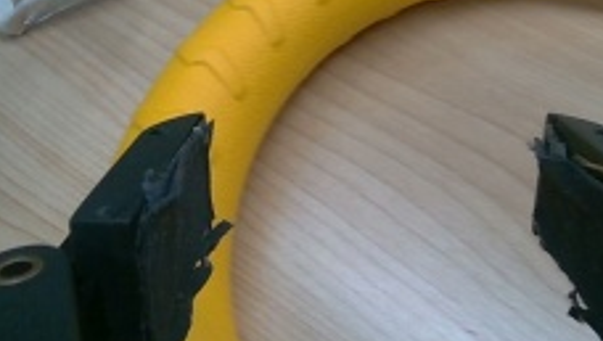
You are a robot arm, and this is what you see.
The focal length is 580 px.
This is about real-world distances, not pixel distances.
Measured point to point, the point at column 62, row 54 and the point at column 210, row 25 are 3.8 inches apart.
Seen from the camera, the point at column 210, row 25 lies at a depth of 7.3 inches.
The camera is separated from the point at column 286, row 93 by 7.6 inches.
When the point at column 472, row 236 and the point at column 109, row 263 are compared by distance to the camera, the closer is the point at column 109, row 263.
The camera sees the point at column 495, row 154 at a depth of 7.5 inches.
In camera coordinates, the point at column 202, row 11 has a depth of 9.8 inches.
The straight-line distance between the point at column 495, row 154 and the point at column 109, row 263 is 5.9 inches.
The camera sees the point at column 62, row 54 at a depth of 9.7 inches.
